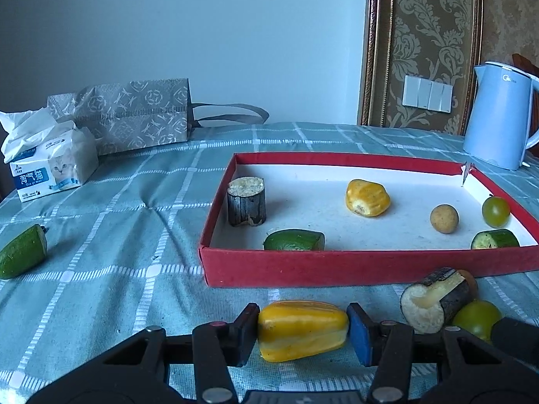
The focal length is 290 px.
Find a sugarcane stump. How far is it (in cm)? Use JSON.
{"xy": [247, 201], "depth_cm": 23.9}
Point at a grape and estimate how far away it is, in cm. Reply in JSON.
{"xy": [495, 210], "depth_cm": 26.5}
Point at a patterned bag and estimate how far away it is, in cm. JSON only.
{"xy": [132, 113], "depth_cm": 40.9}
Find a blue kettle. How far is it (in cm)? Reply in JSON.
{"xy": [504, 115], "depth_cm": 46.8}
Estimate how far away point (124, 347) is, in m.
0.078
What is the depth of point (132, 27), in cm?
49.7
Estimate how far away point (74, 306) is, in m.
0.160
